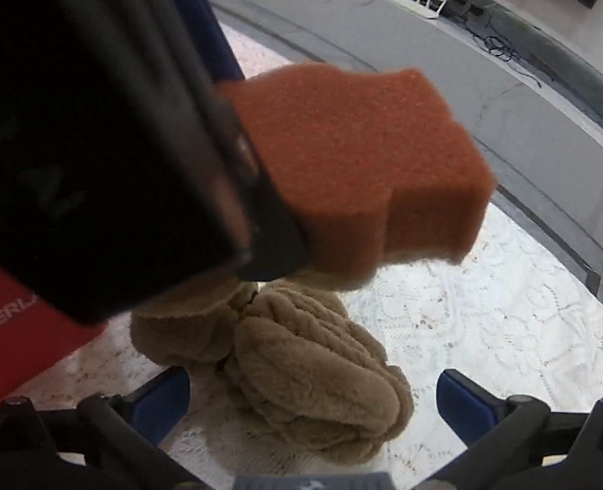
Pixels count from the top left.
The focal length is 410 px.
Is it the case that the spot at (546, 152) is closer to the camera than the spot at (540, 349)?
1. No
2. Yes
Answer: 1. No
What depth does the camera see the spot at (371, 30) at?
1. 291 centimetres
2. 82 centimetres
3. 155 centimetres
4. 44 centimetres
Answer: 3. 155 centimetres
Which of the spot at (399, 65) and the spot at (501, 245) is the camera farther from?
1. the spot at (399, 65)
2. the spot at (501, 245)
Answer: 1. the spot at (399, 65)
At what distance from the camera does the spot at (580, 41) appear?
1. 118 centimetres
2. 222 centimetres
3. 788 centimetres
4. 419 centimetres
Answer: 1. 118 centimetres
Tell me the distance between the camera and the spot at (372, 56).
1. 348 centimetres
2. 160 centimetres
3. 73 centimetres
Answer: 2. 160 centimetres
